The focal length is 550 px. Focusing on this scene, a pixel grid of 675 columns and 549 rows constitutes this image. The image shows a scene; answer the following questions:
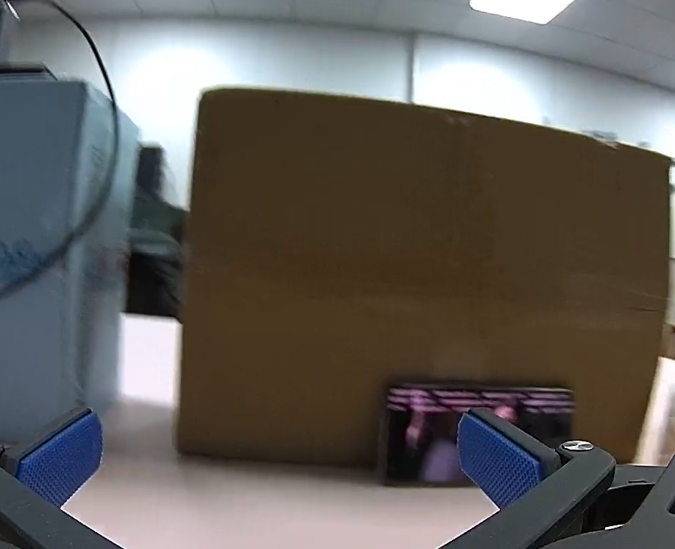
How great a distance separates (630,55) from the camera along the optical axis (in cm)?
367.7

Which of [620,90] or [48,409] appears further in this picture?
[620,90]

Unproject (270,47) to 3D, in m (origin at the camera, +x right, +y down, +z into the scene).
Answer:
(-0.483, -1.729, 3.922)

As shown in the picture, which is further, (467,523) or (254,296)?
(254,296)

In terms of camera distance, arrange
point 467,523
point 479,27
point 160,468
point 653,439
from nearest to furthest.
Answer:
point 467,523 → point 160,468 → point 653,439 → point 479,27

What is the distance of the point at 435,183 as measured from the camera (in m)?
0.400

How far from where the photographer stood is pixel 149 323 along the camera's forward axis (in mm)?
939

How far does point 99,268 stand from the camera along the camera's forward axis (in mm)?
400

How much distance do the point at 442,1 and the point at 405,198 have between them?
11.589 feet

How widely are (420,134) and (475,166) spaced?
4.8cm

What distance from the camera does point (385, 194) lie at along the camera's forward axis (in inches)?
15.58

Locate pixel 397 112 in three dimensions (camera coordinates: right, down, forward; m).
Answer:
(0.046, -0.120, 0.397)

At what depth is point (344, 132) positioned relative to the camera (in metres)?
0.392

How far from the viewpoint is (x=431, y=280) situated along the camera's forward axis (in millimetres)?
402

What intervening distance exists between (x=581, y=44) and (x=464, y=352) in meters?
4.157

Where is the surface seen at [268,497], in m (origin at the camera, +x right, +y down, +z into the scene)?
(-0.043, 0.146, 0.338)

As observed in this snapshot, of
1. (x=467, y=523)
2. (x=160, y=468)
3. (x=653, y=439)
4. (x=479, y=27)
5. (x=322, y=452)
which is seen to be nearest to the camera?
(x=467, y=523)

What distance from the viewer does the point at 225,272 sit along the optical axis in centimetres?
38.5

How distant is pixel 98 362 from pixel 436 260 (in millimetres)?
281

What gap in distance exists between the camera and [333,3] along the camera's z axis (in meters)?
3.544

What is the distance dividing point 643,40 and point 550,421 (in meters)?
4.066

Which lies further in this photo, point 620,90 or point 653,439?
point 620,90

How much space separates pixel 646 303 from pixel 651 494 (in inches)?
16.07
